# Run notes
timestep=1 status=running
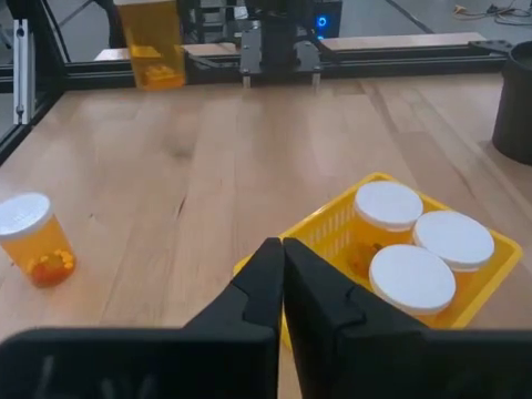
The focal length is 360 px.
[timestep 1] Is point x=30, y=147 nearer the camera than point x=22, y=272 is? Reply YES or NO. NO
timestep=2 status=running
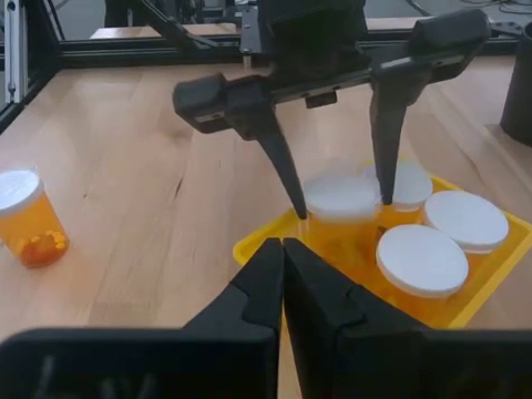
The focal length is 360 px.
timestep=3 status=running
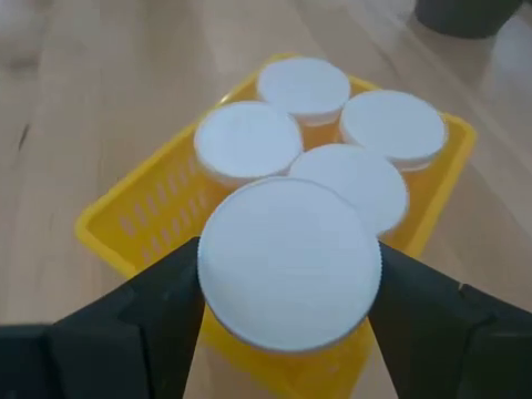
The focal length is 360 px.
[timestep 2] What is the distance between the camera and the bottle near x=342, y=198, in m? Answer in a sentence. That's 0.228 m.
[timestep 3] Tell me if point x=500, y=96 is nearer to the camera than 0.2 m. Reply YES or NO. NO
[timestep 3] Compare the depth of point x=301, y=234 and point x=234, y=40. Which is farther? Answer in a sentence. Point x=234, y=40 is deeper.
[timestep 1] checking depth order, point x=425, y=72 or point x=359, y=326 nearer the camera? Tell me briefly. Closer: point x=359, y=326
